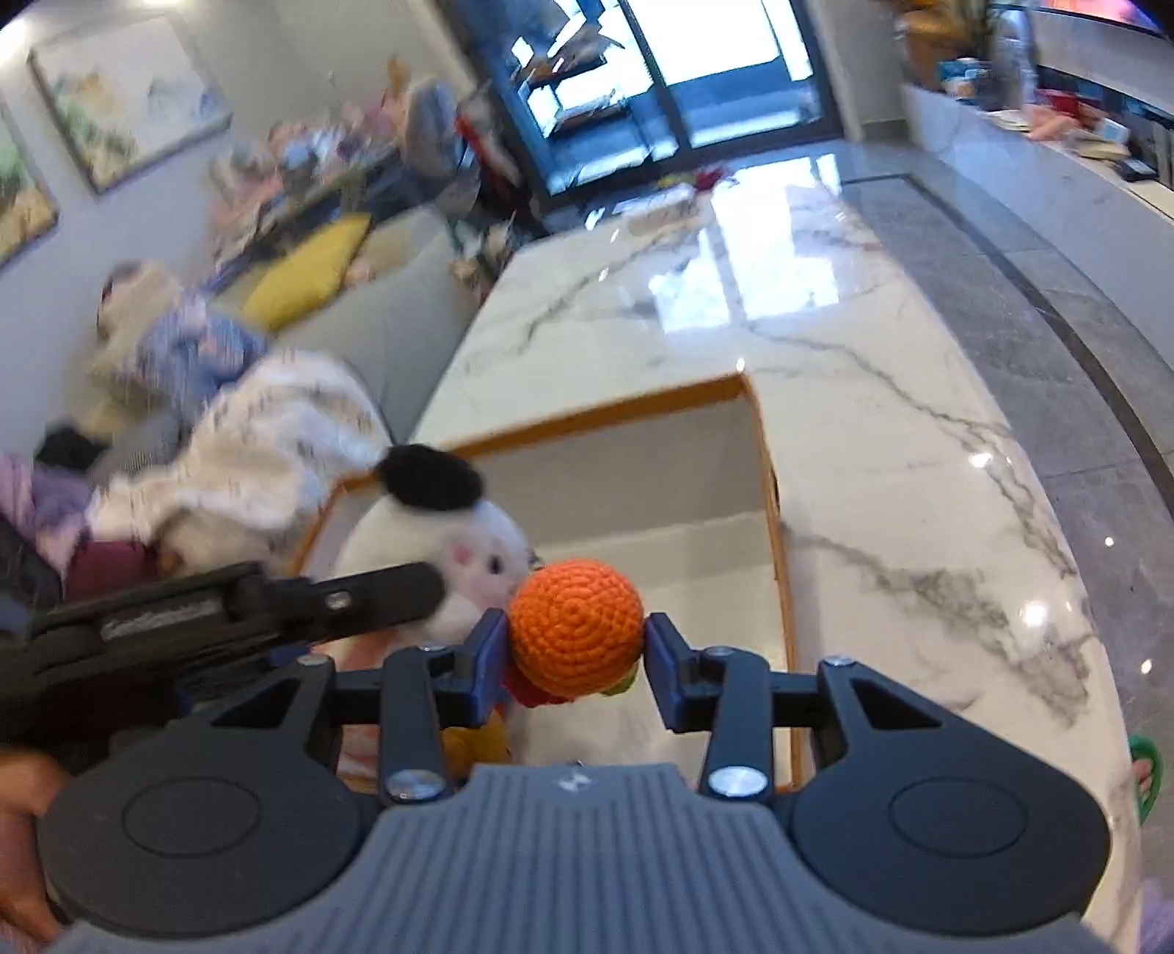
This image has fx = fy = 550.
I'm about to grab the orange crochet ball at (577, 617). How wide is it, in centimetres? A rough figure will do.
3 cm
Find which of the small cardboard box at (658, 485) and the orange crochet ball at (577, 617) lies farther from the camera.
the small cardboard box
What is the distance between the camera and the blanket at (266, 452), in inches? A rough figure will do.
32 in
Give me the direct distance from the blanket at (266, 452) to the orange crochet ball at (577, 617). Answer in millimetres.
877 mm
